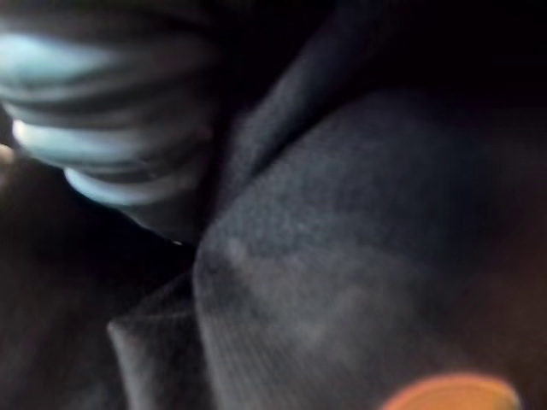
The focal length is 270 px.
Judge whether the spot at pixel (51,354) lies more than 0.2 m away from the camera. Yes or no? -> No.
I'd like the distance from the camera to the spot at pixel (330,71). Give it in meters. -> 0.061 m.
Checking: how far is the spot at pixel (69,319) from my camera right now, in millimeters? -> 81 mm.
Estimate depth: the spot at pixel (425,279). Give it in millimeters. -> 61 mm.
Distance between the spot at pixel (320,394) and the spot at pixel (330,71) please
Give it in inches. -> 2.7 in.
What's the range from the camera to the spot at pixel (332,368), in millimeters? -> 56 mm.
